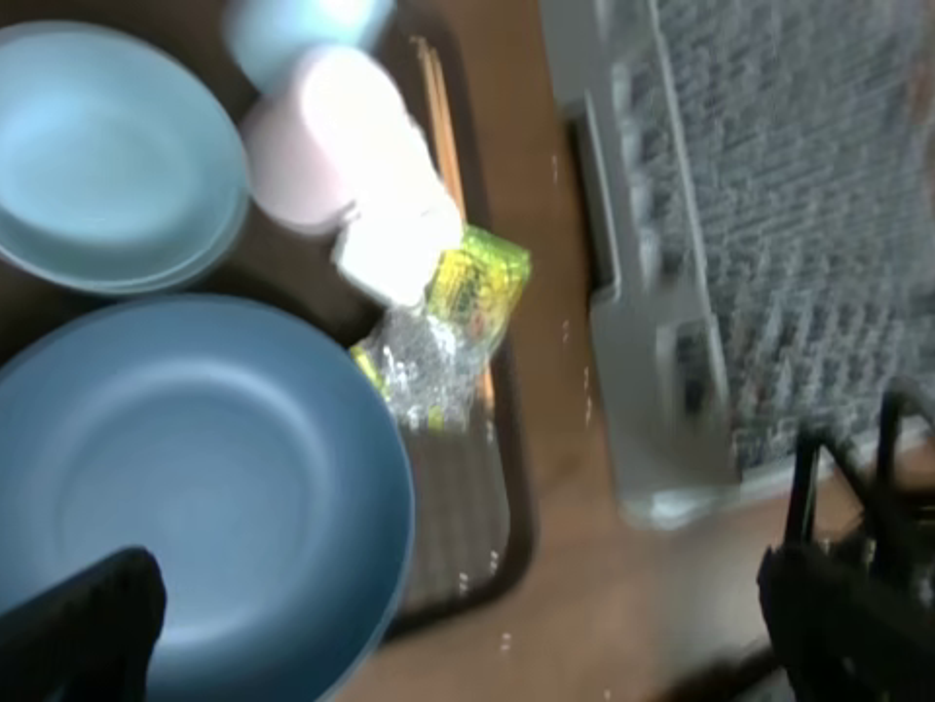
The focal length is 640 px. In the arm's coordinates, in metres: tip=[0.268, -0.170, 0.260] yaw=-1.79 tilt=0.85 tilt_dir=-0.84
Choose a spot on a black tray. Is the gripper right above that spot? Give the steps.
Black tray: at (2, 309)
Spot straight below the gripper: (165, 509)
Gap right in the picture ≈ -0.076 m
Gap up in the picture ≈ 0.090 m
Picture right, in the arm's axes = (cos(yaw), sin(yaw)) = (cos(-1.79), sin(-1.79)) = (-0.217, -0.976)
Picture up, in the arm's axes = (-sin(yaw), cos(yaw)) = (0.976, -0.217)
Move = gap right × picture right + gap up × picture up = -0.076 × (-0.217, -0.976) + 0.090 × (0.976, -0.217) = (0.104, 0.055) m
New position = tip + move = (0.268, -0.170) + (0.104, 0.055) = (0.372, -0.115) m
Distance to move = √(0.104² + 0.055²) = 0.118 m
Lined up (within 0.02 m)? 0.118 ≥ 0.02, so no
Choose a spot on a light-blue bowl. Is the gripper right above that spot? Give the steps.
Light-blue bowl: at (80, 149)
Spot straight below the gripper: (165, 509)
Gap right in the picture ≈ -0.056 m
Gap up in the picture ≈ 0.172 m
Picture right, in the arm's axes = (cos(yaw), sin(yaw)) = (cos(-1.79), sin(-1.79)) = (-0.217, -0.976)
Picture up, in the arm's axes = (-sin(yaw), cos(yaw)) = (0.976, -0.217)
Move = gap right × picture right + gap up × picture up = -0.056 × (-0.217, -0.976) + 0.172 × (0.976, -0.217) = (0.180, 0.017) m
New position = tip + move = (0.268, -0.170) + (0.180, 0.017) = (0.448, -0.153) m
Distance to move = √(0.180² + 0.017²) = 0.181 m
Lined up (within 0.02 m)? 0.181 ≥ 0.02, so no
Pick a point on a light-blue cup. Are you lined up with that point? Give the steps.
Light-blue cup: at (275, 28)
Spot straight below the gripper: (165, 509)
Gap right in the picture ≈ 0.021 m
Gap up in the picture ≈ 0.244 m
Picture right, in the arm's axes = (cos(yaw), sin(yaw)) = (cos(-1.79), sin(-1.79)) = (-0.217, -0.976)
Picture up, in the arm's axes = (-sin(yaw), cos(yaw)) = (0.976, -0.217)
Move = gap right × picture right + gap up × picture up = 0.021 × (-0.217, -0.976) + 0.244 × (0.976, -0.217) = (0.234, -0.073) m
New position = tip + move = (0.268, -0.170) + (0.234, -0.073) = (0.502, -0.243) m
Distance to move = √(0.234² + (-0.073)²) = 0.245 m
Lined up (within 0.02 m)? 0.245 ≥ 0.02, so no
